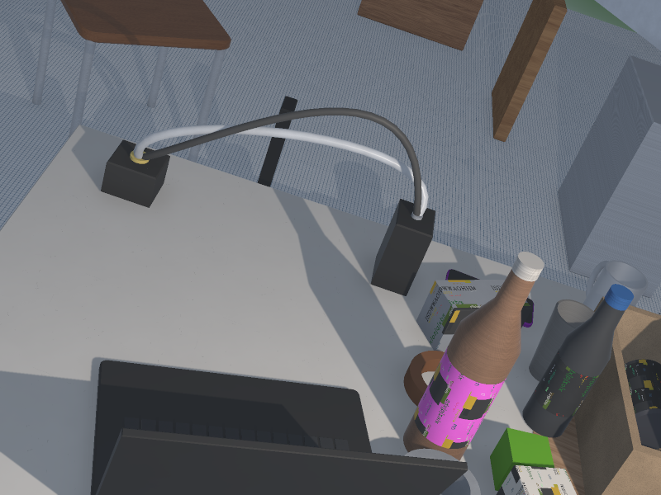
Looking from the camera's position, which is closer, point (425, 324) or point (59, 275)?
point (59, 275)

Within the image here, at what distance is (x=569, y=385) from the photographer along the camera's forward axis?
48.97 inches

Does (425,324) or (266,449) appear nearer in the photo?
(266,449)

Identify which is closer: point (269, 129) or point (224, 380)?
point (224, 380)

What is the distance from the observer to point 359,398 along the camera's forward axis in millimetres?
1232

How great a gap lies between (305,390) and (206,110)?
181.9 cm

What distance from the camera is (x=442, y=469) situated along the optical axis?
3.009 ft

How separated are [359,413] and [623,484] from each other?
0.325 metres

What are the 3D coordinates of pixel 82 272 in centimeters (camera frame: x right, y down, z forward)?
(-32.4, 3.3, 127.9)

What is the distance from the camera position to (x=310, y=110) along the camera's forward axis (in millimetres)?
1323

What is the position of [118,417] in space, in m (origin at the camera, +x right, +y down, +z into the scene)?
(-0.235, 0.188, 1.088)

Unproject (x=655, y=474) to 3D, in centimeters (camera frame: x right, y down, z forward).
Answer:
(38.3, 26.8, 115.6)

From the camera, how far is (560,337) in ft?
4.370

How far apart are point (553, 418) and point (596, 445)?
65 millimetres

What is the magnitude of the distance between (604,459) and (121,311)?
24.76 inches

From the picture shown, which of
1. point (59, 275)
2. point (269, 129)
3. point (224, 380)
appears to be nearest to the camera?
point (224, 380)

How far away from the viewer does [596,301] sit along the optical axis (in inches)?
58.24

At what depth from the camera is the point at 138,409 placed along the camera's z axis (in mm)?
1105

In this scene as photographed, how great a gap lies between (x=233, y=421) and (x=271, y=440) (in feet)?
0.160

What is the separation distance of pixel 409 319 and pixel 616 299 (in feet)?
1.078

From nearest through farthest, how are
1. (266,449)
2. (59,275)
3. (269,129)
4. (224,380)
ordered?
(266,449) → (224,380) → (59,275) → (269,129)

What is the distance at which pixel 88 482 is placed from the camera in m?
1.022

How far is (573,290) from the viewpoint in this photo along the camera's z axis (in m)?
1.608
